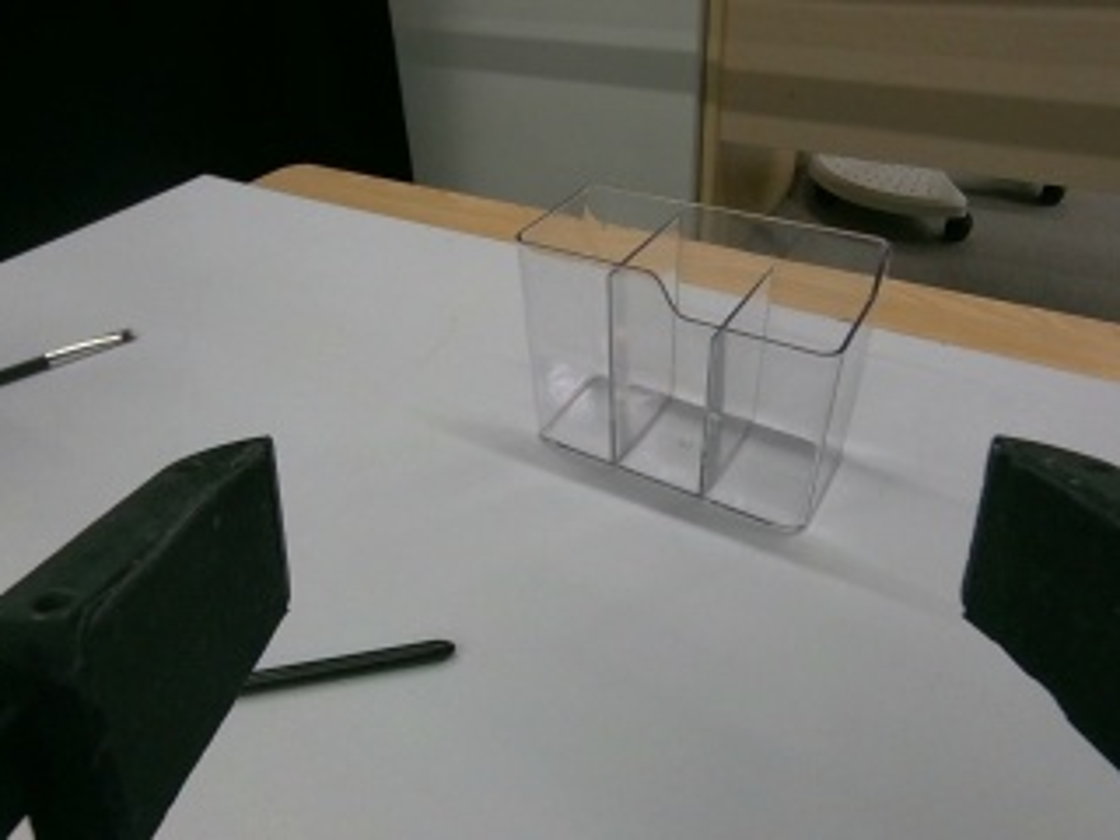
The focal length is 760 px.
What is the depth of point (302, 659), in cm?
26.8
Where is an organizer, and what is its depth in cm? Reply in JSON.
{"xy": [701, 351], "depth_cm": 27.3}
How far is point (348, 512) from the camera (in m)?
0.32
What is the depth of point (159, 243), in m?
0.56
